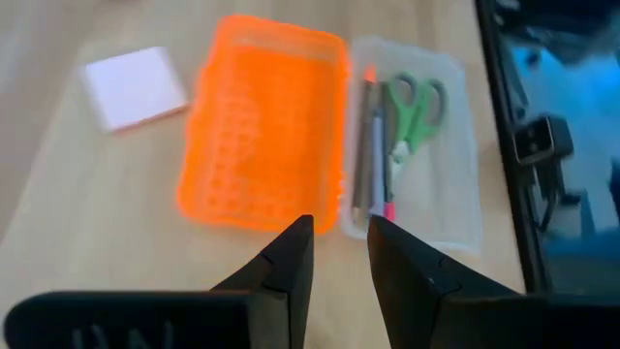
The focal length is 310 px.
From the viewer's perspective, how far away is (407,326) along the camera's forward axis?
0.072m

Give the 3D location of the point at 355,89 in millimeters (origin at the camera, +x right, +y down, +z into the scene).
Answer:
(47, -98, 351)

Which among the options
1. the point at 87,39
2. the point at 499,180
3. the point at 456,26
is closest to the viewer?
the point at 87,39

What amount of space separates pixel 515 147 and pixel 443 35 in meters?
0.178

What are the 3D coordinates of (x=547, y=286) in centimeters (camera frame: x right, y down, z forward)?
(24.2, 11.2, 32.0)

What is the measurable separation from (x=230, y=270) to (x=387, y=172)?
17.6cm

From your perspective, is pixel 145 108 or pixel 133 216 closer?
pixel 133 216

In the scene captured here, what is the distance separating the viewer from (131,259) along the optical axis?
25.9cm

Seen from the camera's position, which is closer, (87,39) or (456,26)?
(87,39)

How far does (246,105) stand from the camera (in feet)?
1.051

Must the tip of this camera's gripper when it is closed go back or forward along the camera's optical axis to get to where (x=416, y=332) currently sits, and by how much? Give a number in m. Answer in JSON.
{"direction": "back", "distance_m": 0.042}

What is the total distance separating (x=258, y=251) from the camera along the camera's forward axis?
0.280 meters

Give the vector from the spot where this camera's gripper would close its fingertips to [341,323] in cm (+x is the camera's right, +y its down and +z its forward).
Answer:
(1.5, 10.8, 16.4)

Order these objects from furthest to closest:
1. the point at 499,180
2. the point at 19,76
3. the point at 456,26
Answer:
the point at 456,26
the point at 499,180
the point at 19,76

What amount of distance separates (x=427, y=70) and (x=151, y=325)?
1.303ft

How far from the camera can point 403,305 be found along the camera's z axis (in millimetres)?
74

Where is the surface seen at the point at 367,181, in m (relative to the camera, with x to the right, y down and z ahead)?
(0.054, 0.004, 0.310)

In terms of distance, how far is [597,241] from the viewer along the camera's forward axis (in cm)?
36.3

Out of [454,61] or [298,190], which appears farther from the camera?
[454,61]

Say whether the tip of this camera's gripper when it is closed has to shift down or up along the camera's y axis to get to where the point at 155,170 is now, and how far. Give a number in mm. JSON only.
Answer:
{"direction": "up", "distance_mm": 26}

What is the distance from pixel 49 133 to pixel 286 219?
226mm

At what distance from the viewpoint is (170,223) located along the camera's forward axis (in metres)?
0.274

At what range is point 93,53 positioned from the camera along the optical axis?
0.313 m

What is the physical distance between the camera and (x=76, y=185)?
269 millimetres

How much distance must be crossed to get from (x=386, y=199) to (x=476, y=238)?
0.365ft

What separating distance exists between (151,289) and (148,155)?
0.119 meters

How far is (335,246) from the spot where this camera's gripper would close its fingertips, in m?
0.191
